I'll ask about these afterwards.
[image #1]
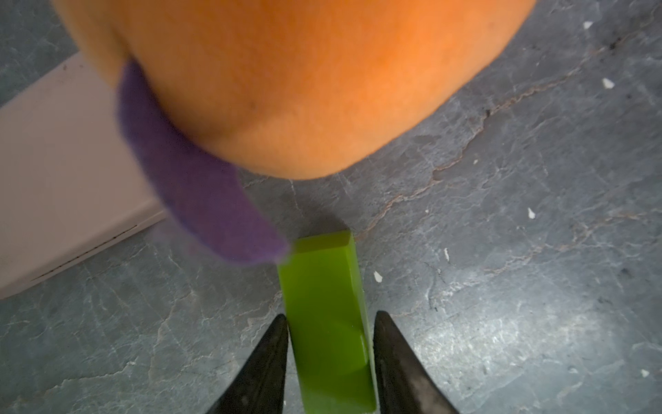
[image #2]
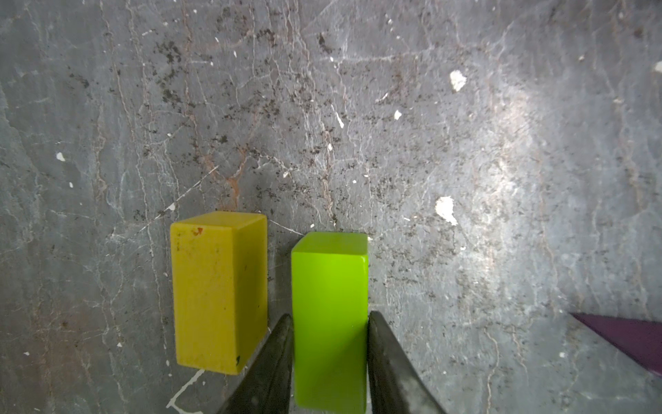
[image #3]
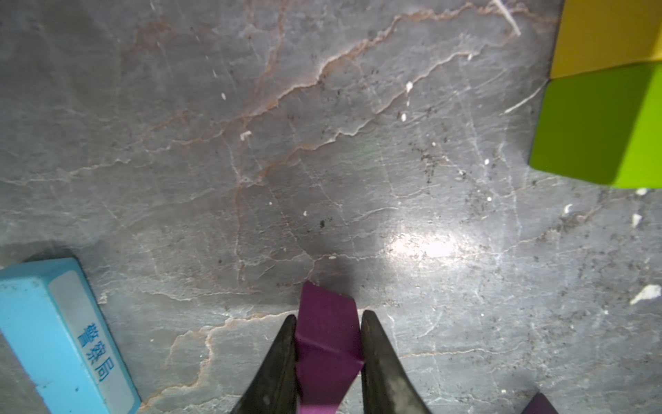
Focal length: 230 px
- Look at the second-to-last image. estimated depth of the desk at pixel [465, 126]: 10 centimeters
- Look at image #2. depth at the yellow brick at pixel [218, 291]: 9 centimeters
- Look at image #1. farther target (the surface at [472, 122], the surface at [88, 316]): the surface at [88, 316]
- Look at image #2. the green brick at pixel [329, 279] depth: 8 centimeters
